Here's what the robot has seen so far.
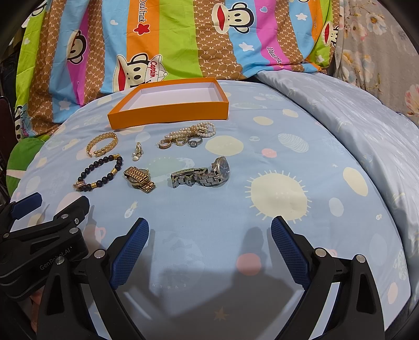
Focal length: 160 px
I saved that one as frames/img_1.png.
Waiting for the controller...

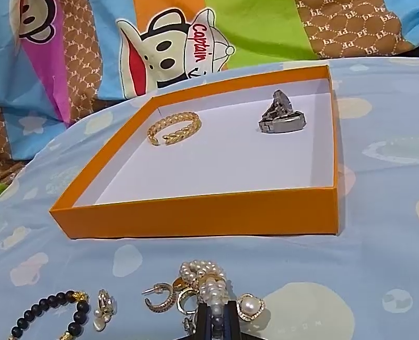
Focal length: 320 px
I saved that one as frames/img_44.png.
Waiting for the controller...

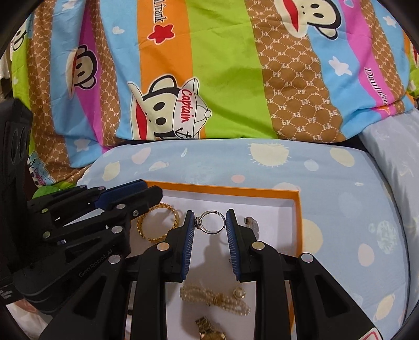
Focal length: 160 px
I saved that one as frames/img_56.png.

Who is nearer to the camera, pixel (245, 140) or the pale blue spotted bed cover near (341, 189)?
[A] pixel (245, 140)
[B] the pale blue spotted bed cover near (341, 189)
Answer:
B
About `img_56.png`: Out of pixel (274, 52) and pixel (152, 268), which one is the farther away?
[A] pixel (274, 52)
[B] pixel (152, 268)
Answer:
A
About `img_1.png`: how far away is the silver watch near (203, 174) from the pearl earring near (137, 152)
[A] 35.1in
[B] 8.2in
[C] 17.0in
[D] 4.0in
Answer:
D
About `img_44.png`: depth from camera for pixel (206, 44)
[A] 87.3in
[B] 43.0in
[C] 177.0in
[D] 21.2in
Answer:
D
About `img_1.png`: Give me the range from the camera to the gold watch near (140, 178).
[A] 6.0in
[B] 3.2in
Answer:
A
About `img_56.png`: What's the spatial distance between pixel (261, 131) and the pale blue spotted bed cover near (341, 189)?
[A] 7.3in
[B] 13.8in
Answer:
A
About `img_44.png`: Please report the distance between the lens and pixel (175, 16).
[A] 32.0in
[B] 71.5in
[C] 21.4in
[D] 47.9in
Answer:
C
